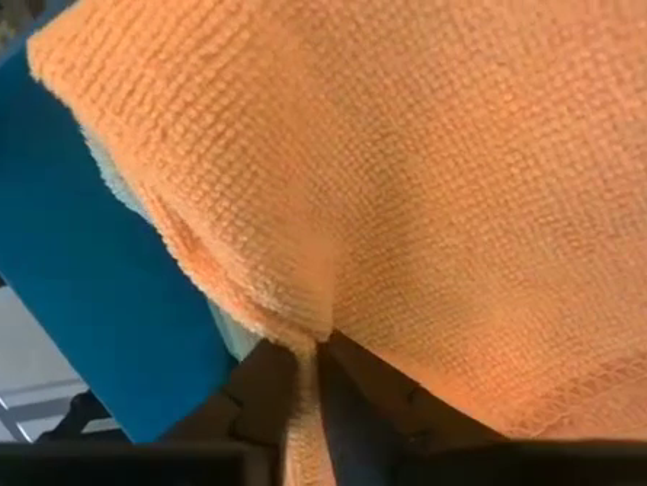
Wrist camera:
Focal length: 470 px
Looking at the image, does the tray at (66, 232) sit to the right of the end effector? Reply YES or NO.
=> NO.
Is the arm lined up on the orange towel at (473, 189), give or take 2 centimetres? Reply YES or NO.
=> NO.
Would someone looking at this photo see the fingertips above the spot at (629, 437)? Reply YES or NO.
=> YES.
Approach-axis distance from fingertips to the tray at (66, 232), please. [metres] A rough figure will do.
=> 0.03
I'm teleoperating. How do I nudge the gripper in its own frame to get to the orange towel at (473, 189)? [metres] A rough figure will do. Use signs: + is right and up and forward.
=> (0.04, 0.03, 0.01)
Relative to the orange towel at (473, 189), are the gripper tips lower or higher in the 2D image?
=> Lower.
